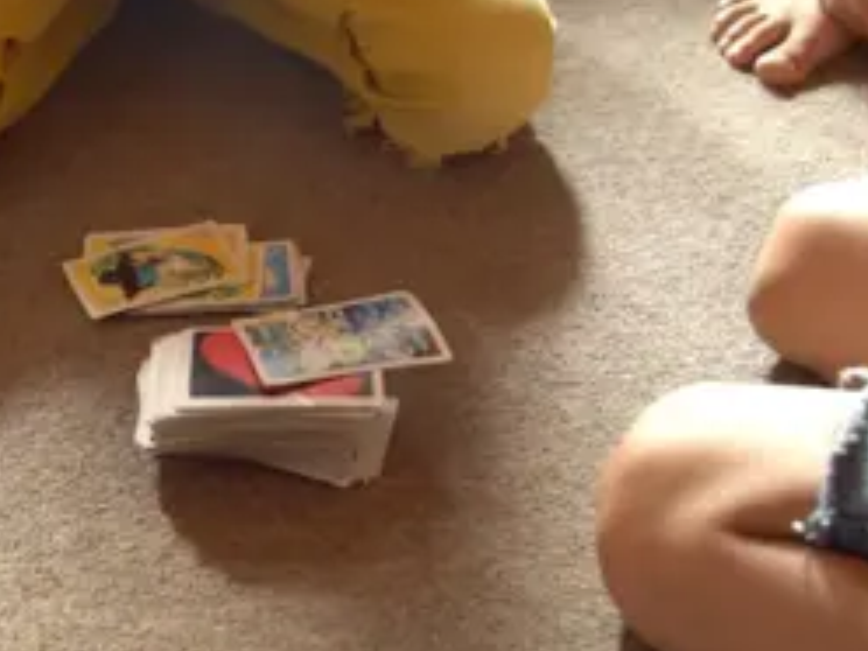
Q: How long is the face-up card at column 344, row 341?
1: 8.3 cm 2: 17.3 cm
A: 1
